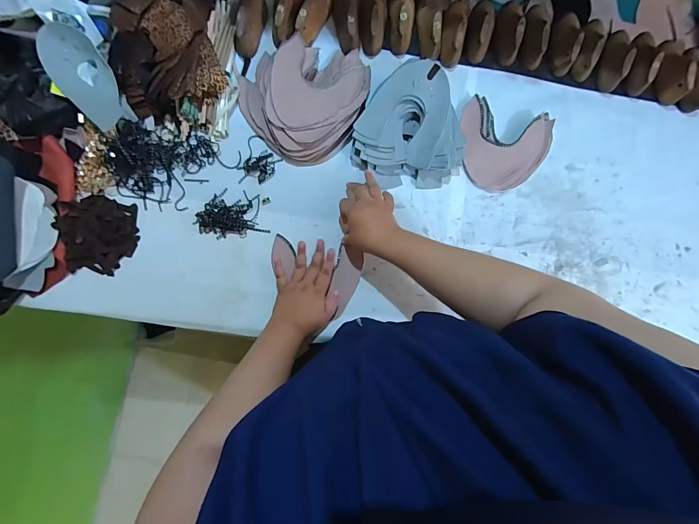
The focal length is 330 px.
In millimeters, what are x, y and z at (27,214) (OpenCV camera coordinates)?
(-541, -79, 555)

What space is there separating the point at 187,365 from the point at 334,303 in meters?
1.05

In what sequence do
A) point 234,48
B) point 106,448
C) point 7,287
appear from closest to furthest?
1. point 7,287
2. point 234,48
3. point 106,448

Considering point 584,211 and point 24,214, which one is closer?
point 24,214

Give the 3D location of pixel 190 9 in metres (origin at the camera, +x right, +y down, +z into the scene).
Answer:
(-0.278, -0.442, 0.580)

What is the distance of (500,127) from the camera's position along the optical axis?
0.66 m

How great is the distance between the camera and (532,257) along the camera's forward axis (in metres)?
0.64

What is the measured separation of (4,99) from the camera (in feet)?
1.73

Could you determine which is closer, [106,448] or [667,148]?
[667,148]

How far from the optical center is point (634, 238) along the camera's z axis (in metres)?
0.66

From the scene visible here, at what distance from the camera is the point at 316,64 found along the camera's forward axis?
64.5 cm

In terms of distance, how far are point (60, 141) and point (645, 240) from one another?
110.8 centimetres

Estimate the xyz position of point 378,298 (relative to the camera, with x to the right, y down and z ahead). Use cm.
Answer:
(5.3, 6.8, 61.0)

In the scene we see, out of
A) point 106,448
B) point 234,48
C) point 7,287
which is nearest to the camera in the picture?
point 7,287

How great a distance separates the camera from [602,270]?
64.7cm

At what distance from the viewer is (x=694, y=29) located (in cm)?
87.0

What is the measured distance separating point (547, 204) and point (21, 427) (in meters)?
1.45

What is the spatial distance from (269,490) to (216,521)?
0.04 m

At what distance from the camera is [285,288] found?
573 millimetres

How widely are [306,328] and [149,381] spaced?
1.12 metres

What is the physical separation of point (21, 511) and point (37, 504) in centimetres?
5.0

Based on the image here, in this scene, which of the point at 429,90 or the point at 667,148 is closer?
the point at 429,90

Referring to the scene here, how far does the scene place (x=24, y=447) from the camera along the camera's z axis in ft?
3.06
